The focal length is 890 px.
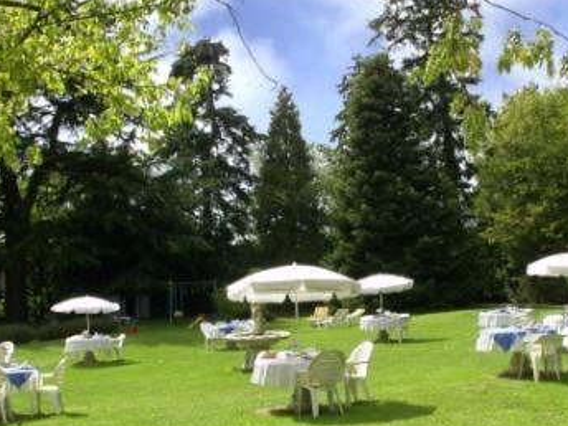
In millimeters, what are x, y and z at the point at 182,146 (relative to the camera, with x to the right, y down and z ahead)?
(-5635, -3698, 49781)

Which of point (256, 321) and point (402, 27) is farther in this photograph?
point (402, 27)

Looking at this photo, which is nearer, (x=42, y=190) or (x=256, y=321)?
(x=256, y=321)

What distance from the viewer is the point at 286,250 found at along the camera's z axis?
52958mm

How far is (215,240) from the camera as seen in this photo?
1969 inches

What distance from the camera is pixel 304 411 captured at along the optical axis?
12.6m

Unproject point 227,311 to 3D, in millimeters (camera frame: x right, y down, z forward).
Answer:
(-2571, 4443, 39938)

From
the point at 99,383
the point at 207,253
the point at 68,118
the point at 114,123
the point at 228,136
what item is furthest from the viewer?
the point at 228,136

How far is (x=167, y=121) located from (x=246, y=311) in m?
31.1

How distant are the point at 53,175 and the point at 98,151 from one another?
2.75m

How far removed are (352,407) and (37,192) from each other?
30113mm

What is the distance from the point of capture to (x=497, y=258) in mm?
41224

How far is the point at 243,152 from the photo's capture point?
180 feet

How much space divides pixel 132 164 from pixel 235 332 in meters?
17.1

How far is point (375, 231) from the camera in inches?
1545

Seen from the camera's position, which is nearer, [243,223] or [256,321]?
[256,321]

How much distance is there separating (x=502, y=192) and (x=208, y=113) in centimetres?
2008

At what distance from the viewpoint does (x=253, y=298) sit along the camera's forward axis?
61.9 ft

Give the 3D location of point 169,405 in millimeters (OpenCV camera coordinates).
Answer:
(-1863, 3124, 14302)

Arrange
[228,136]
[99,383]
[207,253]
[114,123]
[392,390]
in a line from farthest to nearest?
[228,136] → [207,253] → [99,383] → [392,390] → [114,123]

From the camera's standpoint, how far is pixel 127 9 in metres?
8.69

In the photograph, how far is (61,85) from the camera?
8500mm

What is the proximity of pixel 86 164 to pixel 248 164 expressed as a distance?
17092 mm
